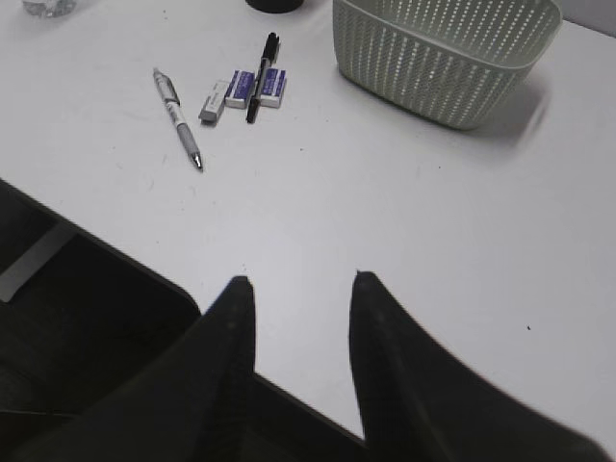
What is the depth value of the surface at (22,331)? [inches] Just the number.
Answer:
43.1
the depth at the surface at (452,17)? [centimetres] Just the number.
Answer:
53.8
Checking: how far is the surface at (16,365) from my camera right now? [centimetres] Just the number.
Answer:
105.2
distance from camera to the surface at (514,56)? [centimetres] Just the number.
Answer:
51.4
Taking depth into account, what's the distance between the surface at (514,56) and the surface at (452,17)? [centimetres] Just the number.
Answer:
8.2
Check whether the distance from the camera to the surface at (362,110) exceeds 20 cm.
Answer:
Yes
